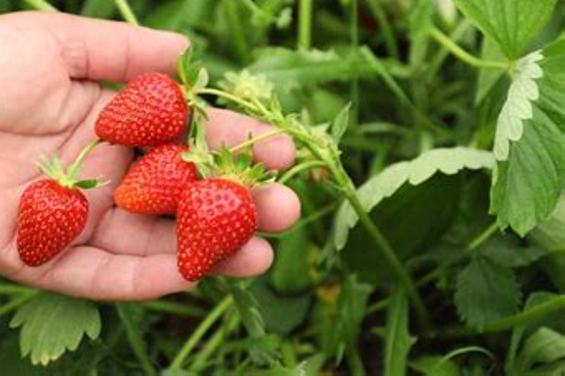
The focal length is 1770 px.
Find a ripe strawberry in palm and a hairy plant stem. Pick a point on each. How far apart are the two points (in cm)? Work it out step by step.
Ripe strawberry in palm: at (52, 212), depth ≈ 70.0 cm
Hairy plant stem: at (340, 184), depth ≈ 71.1 cm
Gap in the image plane ≈ 11.5 cm
Depth gap = 71.1 - 70.0 = 1.1 cm
Total distance = sqrt(gap in the image plane^2 + depth gap^2) = sqrt(11.5^2 + 1.1^2) = 11.6 cm
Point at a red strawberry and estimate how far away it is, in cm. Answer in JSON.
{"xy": [212, 224], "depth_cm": 68.3}
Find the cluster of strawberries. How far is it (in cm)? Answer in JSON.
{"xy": [144, 184], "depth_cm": 71.4}
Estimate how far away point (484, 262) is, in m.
0.780
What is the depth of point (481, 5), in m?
0.711
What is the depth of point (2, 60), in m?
0.745
